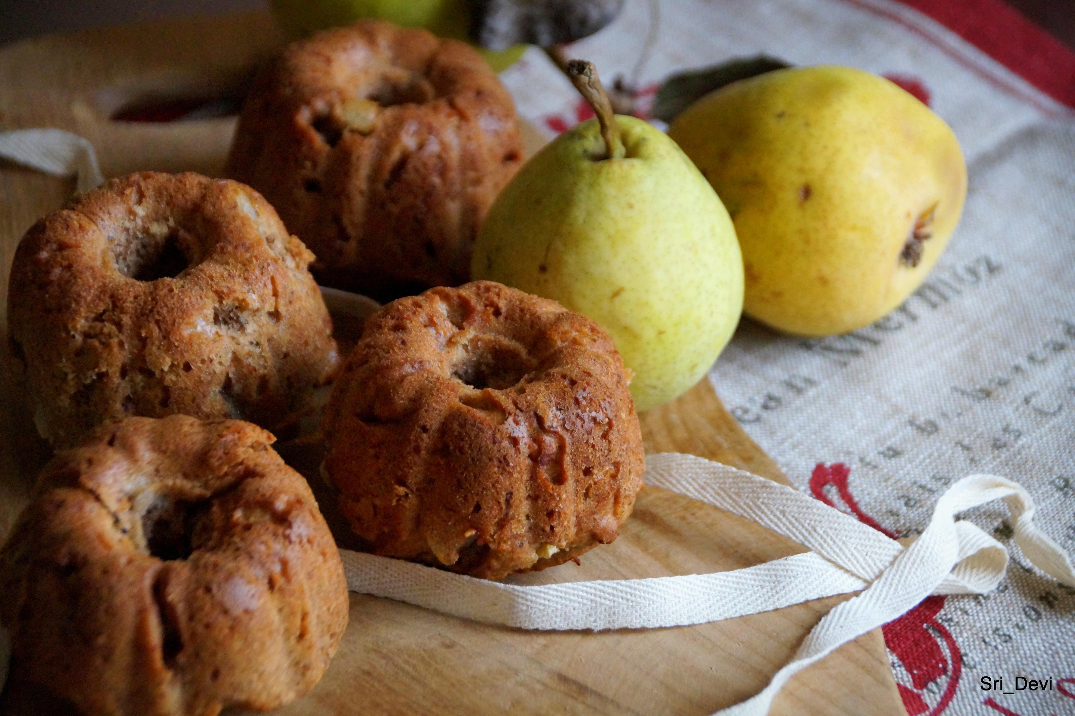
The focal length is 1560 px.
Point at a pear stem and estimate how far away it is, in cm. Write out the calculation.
Location: (598, 103)
Edges: (577, 60), (621, 158)
Span in pixels = sqrt((621 - 577)^2 + (158 - 60)^2) = 107 px
Actual span: about 2.5 cm
Depth = focal length * actual span / span in pixels = 1560 * 2.5 / 107 = 36.4 cm
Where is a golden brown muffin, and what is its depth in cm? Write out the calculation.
Location: (166, 309)
Edges: (8, 305), (327, 312)
Span in pixels = sqrt((327 - 8)^2 + (312 - 305)^2) = 319 px
Actual span: about 7.1 cm
Depth = focal length * actual span / span in pixels = 1560 * 7.1 / 319 = 34.7 cm
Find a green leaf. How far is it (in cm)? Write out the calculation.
Location: (707, 83)
Edges: (654, 104), (783, 60)
Span in pixels = sqrt((783 - 654)^2 + (104 - 60)^2) = 136 px
Actual span: about 4.1 cm
Depth = focal length * actual span / span in pixels = 1560 * 4.1 / 136 = 47.0 cm
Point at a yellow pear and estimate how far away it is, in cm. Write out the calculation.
Location: (624, 247)
Edges: (540, 154), (717, 354)
Span in pixels = sqrt((717 - 540)^2 + (354 - 154)^2) = 267 px
Actual span: about 6.4 cm
Depth = focal length * actual span / span in pixels = 1560 * 6.4 / 267 = 37.4 cm
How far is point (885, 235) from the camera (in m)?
0.41
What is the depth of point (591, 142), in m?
0.38
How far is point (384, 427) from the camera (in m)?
0.33
